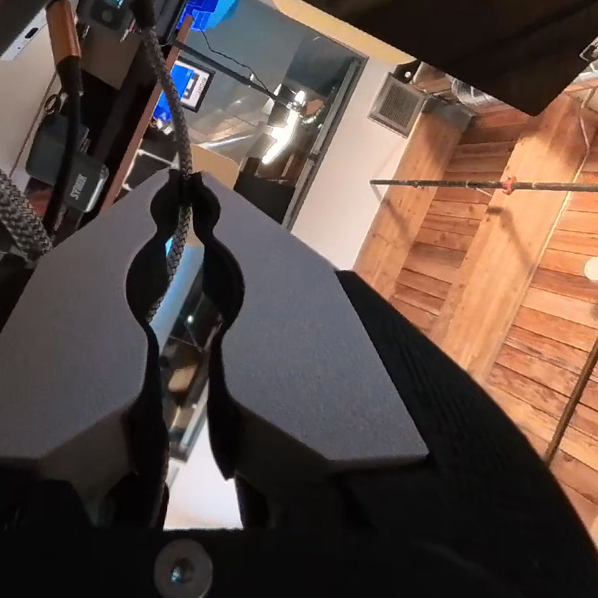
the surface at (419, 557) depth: 0.060 m
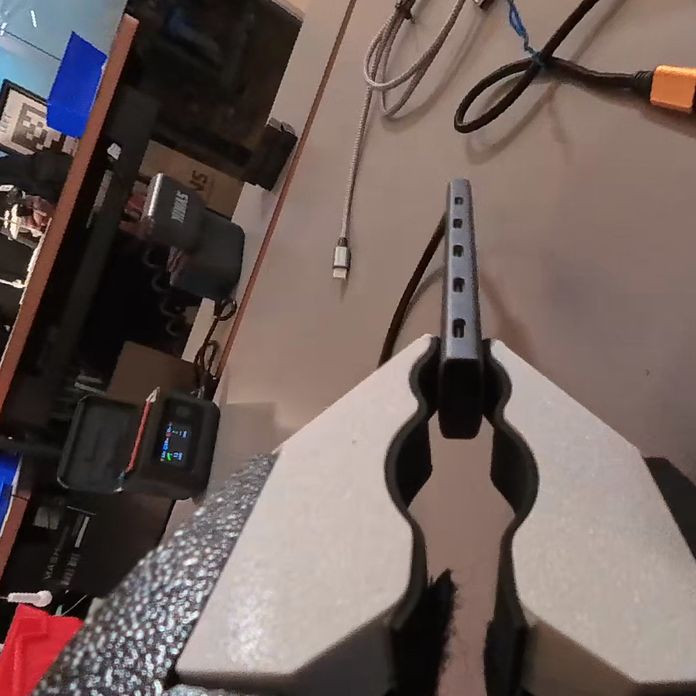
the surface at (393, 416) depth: 0.104 m
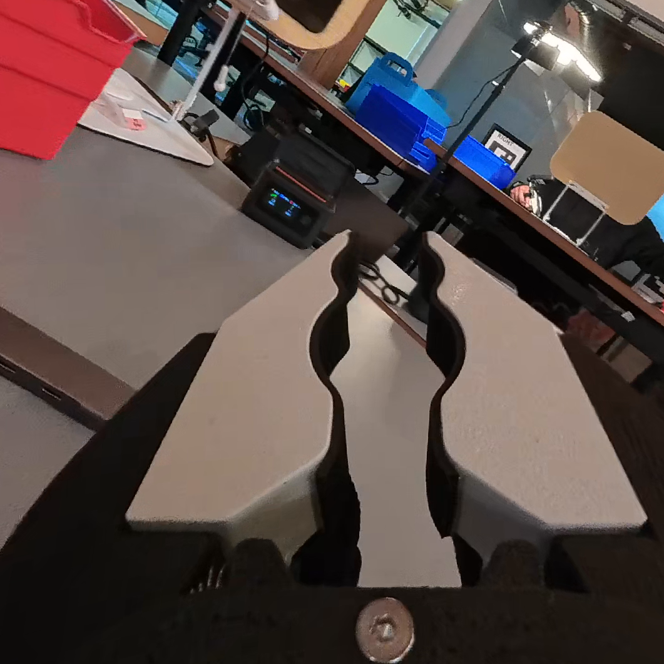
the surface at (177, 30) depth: 0.804 m
